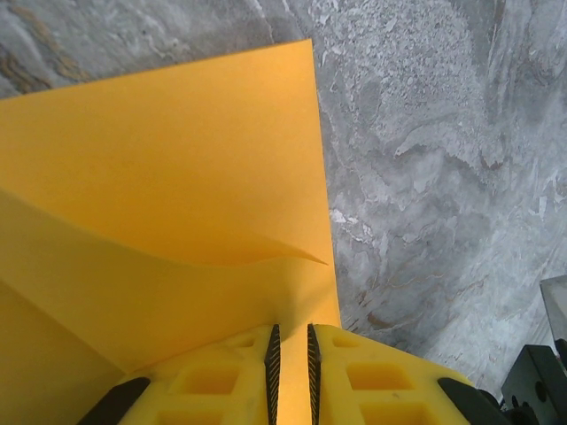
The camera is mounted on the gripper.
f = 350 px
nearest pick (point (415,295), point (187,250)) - point (187,250)
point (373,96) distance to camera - 10.4 cm
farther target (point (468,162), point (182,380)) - point (468,162)
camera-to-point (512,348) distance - 35.0 cm
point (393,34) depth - 10.4 cm
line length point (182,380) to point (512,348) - 39.5 cm
